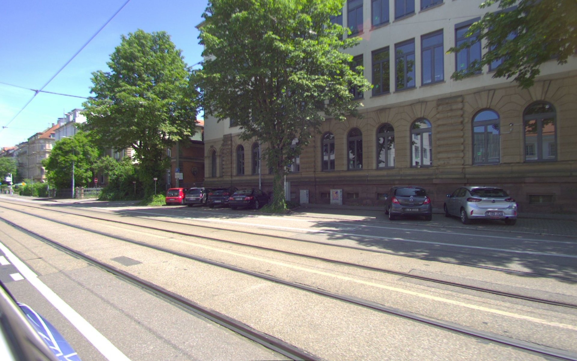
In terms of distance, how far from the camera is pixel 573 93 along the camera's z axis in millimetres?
13793

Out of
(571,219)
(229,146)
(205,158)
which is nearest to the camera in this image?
(571,219)

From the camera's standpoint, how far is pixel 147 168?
1084 inches

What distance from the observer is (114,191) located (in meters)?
35.6

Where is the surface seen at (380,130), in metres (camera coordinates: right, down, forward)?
(6.48, -3.20, 20.13)

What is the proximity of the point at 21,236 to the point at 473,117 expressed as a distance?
20929 millimetres

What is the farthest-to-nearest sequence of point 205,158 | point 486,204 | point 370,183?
point 205,158, point 370,183, point 486,204

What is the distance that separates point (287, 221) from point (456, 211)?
7.37 m

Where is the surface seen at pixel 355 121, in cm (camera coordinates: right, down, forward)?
(496, -392, 2085)

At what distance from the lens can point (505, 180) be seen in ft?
49.8

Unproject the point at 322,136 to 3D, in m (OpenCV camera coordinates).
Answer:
(2.38, -2.59, 18.57)

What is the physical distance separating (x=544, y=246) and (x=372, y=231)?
15.4 ft

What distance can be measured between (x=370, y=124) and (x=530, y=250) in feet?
45.7

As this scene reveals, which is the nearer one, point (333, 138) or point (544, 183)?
point (544, 183)

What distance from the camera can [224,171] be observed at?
30.1 metres

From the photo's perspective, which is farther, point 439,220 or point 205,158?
point 205,158

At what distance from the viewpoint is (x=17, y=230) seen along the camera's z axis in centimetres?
1187

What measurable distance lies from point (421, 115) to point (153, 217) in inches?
660

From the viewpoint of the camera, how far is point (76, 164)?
143ft

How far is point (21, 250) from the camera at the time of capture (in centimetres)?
778

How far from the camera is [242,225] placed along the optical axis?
1292 centimetres

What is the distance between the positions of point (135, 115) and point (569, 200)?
27.5m

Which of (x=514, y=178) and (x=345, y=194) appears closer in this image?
(x=514, y=178)
